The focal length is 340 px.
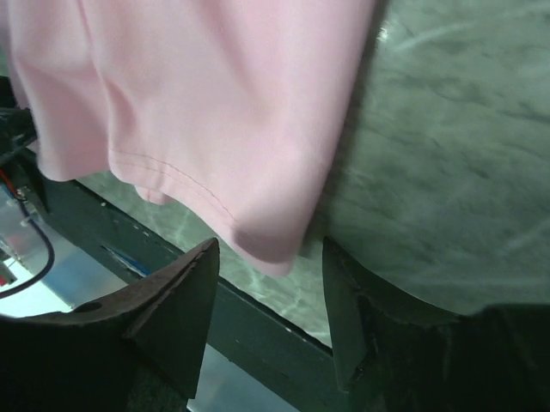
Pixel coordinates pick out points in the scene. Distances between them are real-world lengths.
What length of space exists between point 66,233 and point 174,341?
1.231 feet

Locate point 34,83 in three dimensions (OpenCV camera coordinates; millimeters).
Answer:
(-123, -60, 167)

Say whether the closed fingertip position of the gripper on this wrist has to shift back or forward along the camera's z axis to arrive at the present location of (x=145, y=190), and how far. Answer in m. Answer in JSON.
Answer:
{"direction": "forward", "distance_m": 0.032}

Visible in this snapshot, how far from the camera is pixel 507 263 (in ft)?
0.35

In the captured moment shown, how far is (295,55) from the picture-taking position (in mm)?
99

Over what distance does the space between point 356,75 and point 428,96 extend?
2.2 centimetres

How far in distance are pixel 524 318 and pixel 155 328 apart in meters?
0.07

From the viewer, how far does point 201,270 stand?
114mm

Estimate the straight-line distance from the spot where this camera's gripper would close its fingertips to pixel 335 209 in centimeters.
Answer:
3.5

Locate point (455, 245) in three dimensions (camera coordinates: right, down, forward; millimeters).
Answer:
(59, 14, 113)

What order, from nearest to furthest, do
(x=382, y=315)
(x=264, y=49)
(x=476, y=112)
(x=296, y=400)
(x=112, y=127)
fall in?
1. (x=382, y=315)
2. (x=476, y=112)
3. (x=264, y=49)
4. (x=112, y=127)
5. (x=296, y=400)

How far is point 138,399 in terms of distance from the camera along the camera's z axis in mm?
72

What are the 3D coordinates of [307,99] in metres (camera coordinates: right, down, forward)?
(0.008, -0.032, 0.104)

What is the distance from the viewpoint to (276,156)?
126mm

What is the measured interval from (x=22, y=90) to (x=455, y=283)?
25.2cm

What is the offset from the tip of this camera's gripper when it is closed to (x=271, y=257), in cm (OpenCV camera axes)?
(0.1, 0.6, 0.2)

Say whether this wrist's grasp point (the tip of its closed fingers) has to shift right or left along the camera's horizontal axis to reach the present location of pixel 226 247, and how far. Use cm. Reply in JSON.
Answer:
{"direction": "left", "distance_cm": 2.8}

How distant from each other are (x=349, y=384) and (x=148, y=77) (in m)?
0.13

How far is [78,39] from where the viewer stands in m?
0.15

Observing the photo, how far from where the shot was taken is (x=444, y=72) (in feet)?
0.28

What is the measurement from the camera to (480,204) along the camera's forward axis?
0.330ft

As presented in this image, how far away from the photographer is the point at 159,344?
3.04 inches

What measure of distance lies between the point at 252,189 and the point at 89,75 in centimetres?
10.0

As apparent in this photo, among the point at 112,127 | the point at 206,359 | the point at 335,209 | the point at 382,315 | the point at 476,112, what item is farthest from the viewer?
the point at 206,359

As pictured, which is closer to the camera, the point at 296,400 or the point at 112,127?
the point at 112,127

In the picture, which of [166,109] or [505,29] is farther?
[166,109]

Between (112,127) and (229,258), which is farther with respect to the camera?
(229,258)
